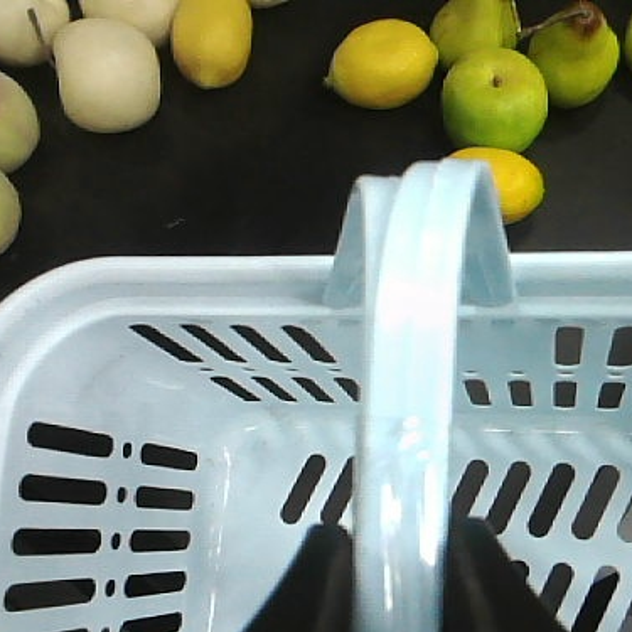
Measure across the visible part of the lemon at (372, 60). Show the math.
Physical span ≈ 7.4 cm
Edge pixels: (337, 48), (429, 79)
Apparent span = √((429 − 337)² + (79 − 48)²) = 97 px
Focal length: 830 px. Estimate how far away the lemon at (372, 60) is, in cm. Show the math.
Distance from the camera = focal length × physical span / apparent span = 830 × 7.4 / 97 = 63.3 cm
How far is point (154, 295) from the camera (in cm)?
24.6
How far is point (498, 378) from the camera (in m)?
0.298
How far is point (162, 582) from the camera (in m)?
0.330
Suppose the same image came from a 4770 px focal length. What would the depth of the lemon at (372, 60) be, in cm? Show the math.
Distance from the camera = focal length × physical span / apparent span = 4770 × 7.4 / 97 = 363.9 cm
